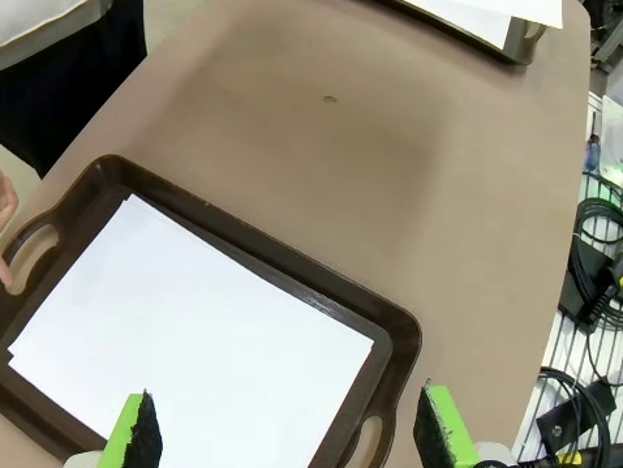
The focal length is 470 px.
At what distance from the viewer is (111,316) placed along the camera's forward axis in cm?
42.4

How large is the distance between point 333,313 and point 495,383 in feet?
0.638

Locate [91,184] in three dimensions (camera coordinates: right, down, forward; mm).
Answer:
(-235, -55, 465)

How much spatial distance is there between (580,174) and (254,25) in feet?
1.656

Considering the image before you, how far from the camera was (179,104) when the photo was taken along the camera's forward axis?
53.9cm

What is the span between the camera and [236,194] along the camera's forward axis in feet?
1.644

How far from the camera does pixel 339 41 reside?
2.027ft

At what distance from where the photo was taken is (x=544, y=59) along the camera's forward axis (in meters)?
0.685

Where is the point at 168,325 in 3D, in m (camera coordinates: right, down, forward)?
(-0.136, 0.087, 0.430)

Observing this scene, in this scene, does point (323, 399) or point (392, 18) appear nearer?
point (323, 399)

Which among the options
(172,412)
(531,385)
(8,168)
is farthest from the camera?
(8,168)

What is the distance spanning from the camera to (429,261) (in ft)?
1.652

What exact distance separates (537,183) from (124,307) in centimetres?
52.2

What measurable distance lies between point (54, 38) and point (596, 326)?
907 mm

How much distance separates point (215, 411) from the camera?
1.327 ft

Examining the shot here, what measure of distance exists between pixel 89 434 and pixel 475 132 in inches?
22.54

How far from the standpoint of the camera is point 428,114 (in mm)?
587

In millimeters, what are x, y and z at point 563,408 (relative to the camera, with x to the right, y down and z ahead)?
(375, 249, 588)

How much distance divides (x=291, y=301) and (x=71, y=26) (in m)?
0.481

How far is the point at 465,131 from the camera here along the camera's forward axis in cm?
58.7

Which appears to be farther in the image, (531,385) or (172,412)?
(531,385)

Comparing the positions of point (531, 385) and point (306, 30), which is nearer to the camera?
point (531, 385)

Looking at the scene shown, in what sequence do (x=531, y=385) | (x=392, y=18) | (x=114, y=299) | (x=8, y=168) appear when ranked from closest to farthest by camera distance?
(x=114, y=299) → (x=531, y=385) → (x=392, y=18) → (x=8, y=168)
